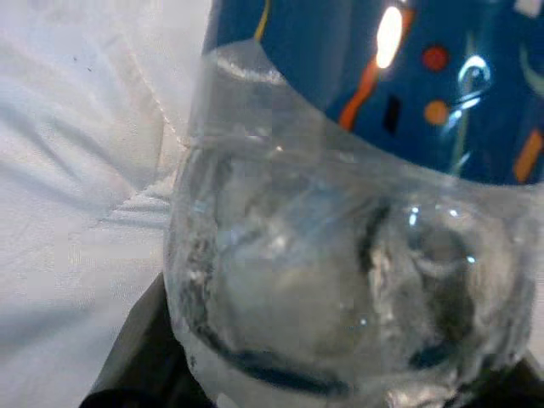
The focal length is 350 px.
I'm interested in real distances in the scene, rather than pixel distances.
The point at <189, 377> lies at a distance from the point at <151, 319> of about 0.017 metres.
Between the point at <124, 335> and the point at <190, 376>, the distance is 0.018 metres.
In camera coordinates, the point at <189, 377> has a depth of 0.072 metres.
